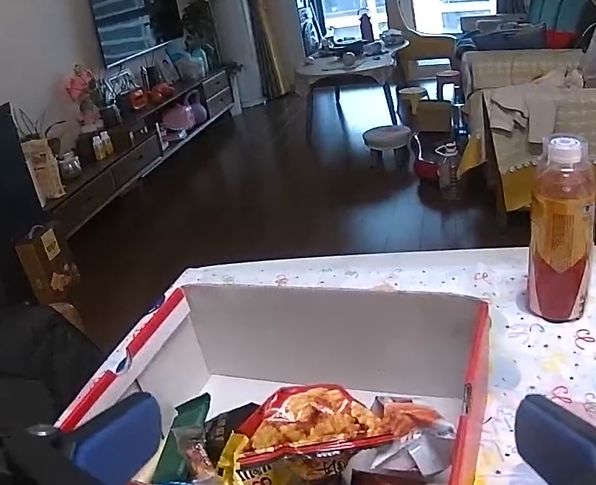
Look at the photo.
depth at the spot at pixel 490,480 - 1.2 ft
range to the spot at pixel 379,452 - 1.1 ft
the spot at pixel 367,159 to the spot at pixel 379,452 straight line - 9.4 ft
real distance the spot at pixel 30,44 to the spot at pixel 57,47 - 0.8 ft
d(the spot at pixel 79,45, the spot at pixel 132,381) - 10.5 ft
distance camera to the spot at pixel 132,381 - 1.4 ft
